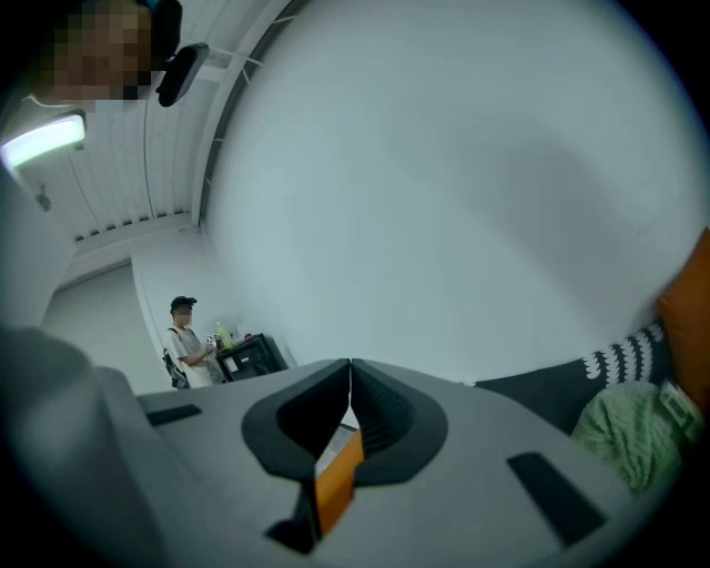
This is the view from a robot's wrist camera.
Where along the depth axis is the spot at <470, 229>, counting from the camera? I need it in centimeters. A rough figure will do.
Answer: 36 cm
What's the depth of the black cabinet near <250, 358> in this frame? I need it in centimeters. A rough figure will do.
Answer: 97 cm
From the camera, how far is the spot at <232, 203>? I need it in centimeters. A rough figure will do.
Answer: 108 cm
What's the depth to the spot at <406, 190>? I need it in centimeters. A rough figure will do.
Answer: 42 cm
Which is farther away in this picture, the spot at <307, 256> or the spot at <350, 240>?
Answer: the spot at <307, 256>
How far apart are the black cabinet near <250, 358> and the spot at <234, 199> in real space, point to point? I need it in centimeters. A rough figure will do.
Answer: 117 cm
